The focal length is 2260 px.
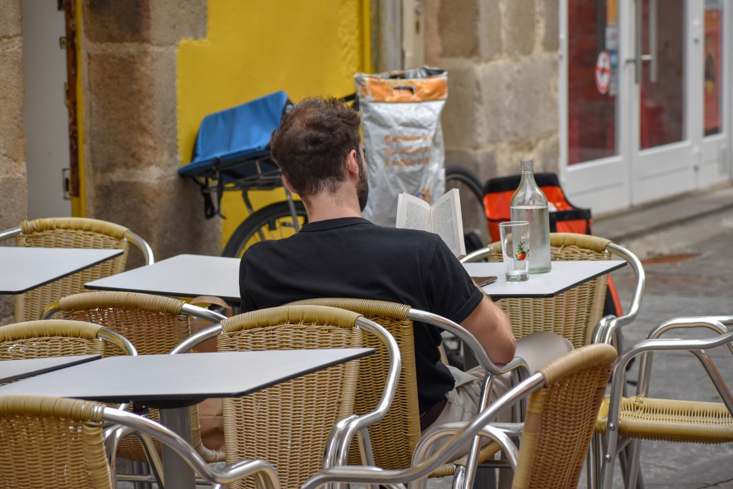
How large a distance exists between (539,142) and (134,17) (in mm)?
5250

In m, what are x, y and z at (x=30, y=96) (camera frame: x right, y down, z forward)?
(-1.55, -0.69, 10.44)

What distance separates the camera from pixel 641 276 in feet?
21.8

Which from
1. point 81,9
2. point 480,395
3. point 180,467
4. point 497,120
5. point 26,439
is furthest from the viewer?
point 497,120

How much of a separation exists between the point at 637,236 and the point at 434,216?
34.8ft

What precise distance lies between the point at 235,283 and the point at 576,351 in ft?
9.51

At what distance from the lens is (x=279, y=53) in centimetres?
1212

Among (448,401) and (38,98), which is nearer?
(448,401)

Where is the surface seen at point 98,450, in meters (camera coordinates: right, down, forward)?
(-0.40, 0.31, 3.39)

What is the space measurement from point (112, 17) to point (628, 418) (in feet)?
17.1

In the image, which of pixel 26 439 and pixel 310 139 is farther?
pixel 310 139

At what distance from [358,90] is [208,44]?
0.80 meters

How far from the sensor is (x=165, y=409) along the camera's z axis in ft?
13.6

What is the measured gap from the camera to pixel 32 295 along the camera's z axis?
7523 mm

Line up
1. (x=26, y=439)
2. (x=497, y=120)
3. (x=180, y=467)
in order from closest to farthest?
(x=26, y=439)
(x=180, y=467)
(x=497, y=120)

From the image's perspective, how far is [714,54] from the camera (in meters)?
21.5

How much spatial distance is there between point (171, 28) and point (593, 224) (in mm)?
6963

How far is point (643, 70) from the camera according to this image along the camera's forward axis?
1917 cm

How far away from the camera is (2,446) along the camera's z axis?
3.50 metres

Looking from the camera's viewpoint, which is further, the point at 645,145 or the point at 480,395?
the point at 645,145

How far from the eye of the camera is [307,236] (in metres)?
5.23

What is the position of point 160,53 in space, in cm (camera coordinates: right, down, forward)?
(-95, -88, 1045)

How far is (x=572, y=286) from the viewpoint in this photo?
19.4 ft
